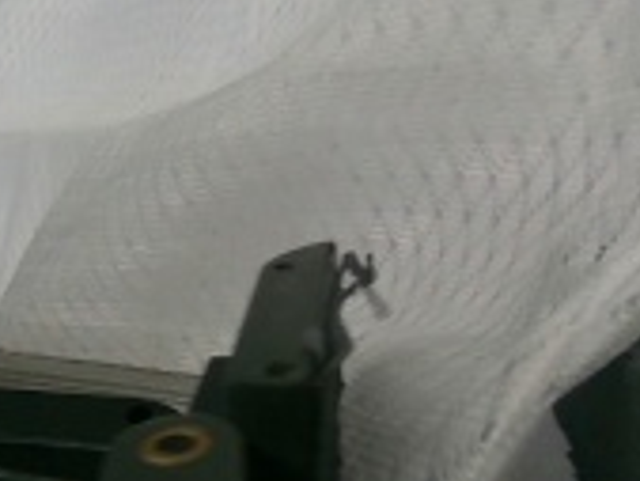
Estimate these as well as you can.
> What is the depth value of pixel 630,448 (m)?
0.075 m
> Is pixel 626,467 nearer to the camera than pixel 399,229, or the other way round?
pixel 626,467
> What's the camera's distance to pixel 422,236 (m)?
0.153 m
